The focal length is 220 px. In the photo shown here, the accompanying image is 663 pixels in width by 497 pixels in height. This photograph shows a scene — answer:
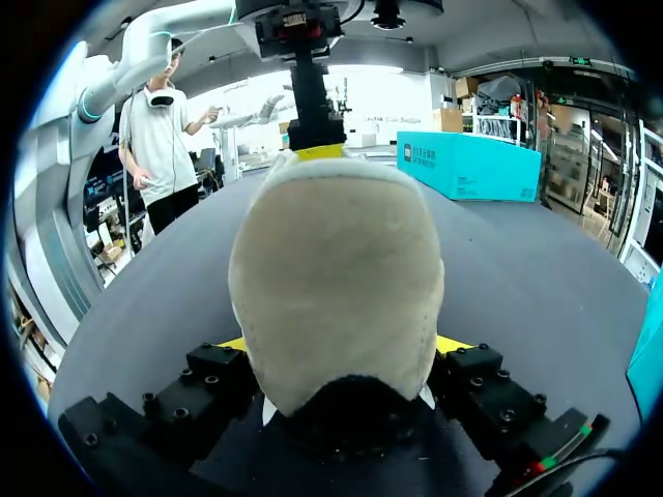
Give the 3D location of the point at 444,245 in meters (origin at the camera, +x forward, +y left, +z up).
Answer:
(0.247, -0.121, 0.011)

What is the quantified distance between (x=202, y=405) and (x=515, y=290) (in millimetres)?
246

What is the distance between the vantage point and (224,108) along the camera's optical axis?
1.391 meters

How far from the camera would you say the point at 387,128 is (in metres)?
3.562

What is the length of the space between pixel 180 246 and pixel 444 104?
17.805ft

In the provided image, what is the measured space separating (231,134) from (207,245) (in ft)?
6.391

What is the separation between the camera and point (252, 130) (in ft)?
12.271

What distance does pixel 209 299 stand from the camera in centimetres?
18.4

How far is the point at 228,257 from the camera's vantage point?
0.255m

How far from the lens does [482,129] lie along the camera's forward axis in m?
2.775

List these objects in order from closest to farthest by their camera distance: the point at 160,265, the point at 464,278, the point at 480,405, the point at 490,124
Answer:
1. the point at 480,405
2. the point at 464,278
3. the point at 160,265
4. the point at 490,124

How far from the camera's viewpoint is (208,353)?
68 mm

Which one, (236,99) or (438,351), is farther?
(236,99)

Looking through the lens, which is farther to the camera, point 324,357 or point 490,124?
point 490,124

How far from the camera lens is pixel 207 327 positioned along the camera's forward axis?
0.503 ft

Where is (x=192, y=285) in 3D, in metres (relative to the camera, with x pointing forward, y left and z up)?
(0.204, 0.177, -0.035)

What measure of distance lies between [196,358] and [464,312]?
0.181 metres

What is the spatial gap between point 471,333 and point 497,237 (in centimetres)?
19.3

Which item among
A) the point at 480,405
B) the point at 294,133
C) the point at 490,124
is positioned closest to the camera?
the point at 480,405

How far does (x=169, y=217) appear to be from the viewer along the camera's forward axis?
83.4 centimetres

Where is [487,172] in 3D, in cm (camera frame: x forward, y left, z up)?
(36.6, -30.0, 17.5)

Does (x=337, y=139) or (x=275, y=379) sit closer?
(x=275, y=379)

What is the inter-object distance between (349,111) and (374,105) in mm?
2947
